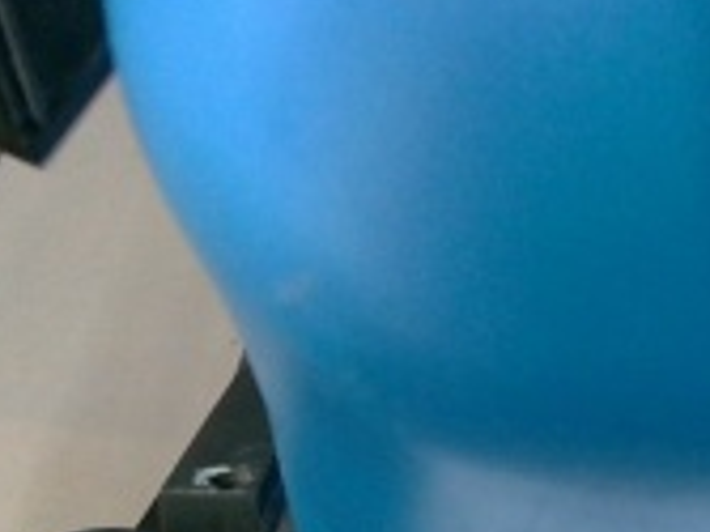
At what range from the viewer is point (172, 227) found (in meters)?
1.335

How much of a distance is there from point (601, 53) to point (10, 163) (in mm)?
1503

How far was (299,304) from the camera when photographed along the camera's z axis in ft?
0.156

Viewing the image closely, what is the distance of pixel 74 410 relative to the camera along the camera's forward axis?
3.775 ft

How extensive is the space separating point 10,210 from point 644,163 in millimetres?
1429

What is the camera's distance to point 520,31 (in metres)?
0.039

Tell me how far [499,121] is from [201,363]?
1164 mm

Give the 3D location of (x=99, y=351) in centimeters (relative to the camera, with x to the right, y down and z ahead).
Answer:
(-31.5, 10.9, 120.3)

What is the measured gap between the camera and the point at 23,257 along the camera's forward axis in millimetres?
1314

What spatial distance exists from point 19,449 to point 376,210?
1.169 m

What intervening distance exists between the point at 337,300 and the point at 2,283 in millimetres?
1322

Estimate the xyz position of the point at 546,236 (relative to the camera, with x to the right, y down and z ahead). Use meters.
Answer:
(0.009, -0.001, 0.041)

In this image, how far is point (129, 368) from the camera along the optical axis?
1.184m

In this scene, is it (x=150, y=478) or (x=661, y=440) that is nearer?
(x=661, y=440)

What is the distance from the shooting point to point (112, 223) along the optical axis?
134.9 centimetres

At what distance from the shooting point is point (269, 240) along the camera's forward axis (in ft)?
0.154

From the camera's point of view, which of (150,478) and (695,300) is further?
(150,478)

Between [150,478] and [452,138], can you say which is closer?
[452,138]

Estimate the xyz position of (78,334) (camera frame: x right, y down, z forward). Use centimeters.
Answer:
(-34.7, 8.9, 122.5)

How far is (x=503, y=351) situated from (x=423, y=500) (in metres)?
0.014

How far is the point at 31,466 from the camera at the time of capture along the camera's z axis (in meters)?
1.108
